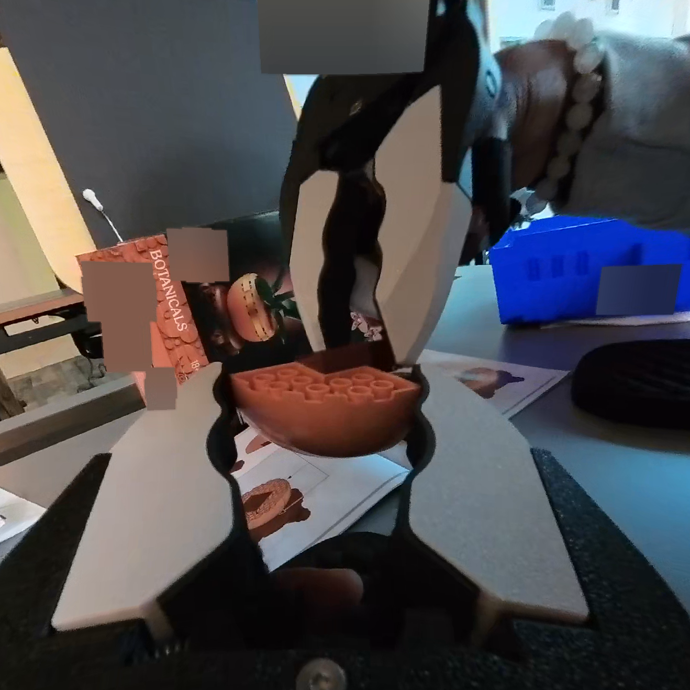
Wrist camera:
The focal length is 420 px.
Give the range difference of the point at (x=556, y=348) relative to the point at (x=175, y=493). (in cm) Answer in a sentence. That's about 37.7 cm.
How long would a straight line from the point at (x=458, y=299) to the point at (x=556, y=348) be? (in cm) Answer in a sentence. The distance is about 28.5 cm.
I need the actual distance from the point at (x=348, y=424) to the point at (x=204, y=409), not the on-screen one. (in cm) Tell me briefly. Straight line: 3.6 cm.
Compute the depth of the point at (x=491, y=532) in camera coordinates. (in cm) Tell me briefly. Around 7.0 cm.
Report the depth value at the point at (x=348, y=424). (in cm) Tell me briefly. About 10.9 cm from the camera.
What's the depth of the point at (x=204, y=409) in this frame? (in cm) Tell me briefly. Maybe 10.0 cm.
